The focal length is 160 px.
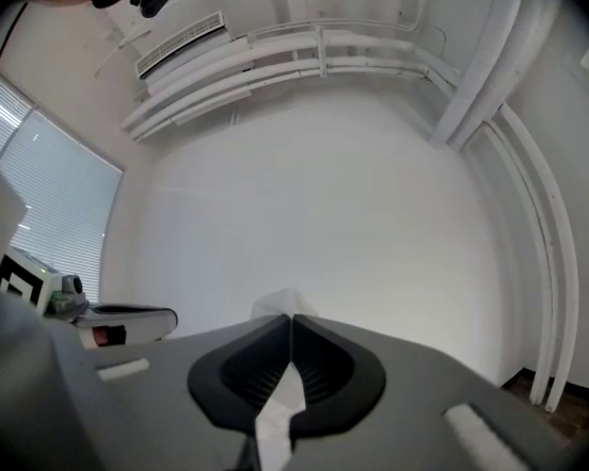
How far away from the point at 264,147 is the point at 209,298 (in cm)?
112.0

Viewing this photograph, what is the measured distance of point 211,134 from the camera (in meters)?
1.303

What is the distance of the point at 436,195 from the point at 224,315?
58.86 inches

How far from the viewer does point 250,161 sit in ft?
3.625

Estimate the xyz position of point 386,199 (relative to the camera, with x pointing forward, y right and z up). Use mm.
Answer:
(862, 541, 211)

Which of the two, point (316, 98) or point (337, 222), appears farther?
point (316, 98)

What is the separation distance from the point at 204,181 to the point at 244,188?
398mm

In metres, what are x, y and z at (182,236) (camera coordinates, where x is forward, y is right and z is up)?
(1.035, -0.812, -0.002)

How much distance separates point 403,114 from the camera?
1021mm

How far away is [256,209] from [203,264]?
498 millimetres

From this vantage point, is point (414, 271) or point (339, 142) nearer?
point (414, 271)

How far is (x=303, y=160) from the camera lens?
1.027 meters

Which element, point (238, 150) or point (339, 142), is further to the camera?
point (238, 150)

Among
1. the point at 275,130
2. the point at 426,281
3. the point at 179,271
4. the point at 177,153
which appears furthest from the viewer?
the point at 177,153

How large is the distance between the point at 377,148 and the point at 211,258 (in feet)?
4.337

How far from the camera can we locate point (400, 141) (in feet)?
3.134

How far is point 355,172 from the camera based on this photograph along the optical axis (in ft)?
3.086

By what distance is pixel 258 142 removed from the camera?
1.148m

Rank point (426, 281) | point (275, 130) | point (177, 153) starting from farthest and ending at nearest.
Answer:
point (177, 153)
point (275, 130)
point (426, 281)

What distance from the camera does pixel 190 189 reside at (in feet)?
3.765

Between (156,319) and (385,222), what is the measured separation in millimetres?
974

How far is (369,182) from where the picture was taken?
35.70 inches

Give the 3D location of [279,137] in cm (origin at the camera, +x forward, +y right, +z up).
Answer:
(112.5, -11.7, 75.0)
